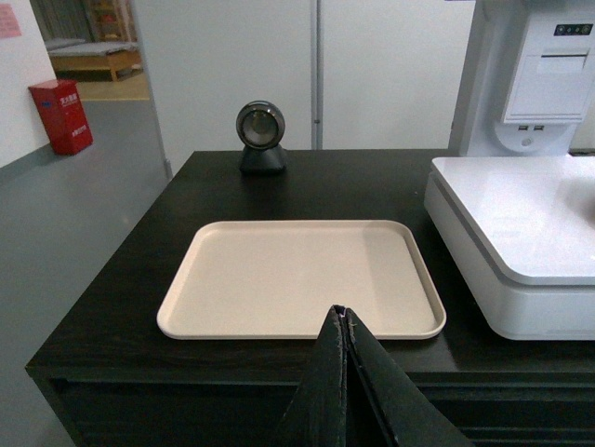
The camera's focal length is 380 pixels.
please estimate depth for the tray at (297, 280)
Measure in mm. Maybe 456 mm.
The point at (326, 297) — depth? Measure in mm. 427 mm, roughly.
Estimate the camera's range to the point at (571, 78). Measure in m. I'd say 0.527 m.
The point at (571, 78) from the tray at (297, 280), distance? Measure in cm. Estimated: 47.9 cm.
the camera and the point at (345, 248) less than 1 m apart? yes
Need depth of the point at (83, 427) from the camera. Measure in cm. About 39.9 cm from the camera.
